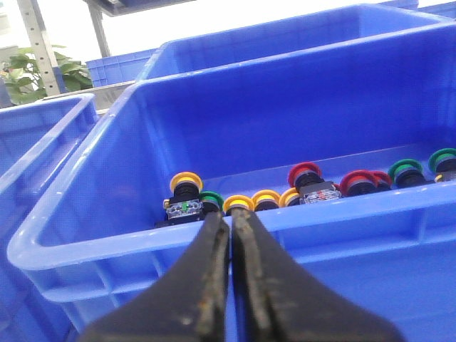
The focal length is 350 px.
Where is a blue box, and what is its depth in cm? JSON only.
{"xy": [345, 25], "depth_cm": 73.3}
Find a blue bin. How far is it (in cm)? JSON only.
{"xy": [33, 153], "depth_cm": 30.7}
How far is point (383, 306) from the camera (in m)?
0.206
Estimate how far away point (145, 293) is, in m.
0.066
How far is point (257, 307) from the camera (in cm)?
6.8
